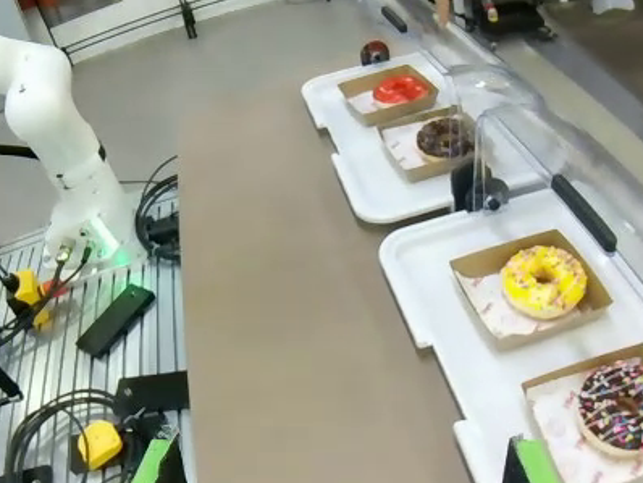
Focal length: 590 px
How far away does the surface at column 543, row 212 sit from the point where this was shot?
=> About 0.717 m.
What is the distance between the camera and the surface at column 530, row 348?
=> About 0.579 m.
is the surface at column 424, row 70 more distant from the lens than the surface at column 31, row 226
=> No.
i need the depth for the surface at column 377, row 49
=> About 1.063 m.
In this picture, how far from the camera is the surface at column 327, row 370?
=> About 0.621 m.
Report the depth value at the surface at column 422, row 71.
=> About 1.061 m.
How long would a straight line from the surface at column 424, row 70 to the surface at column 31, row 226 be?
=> About 2.236 m.
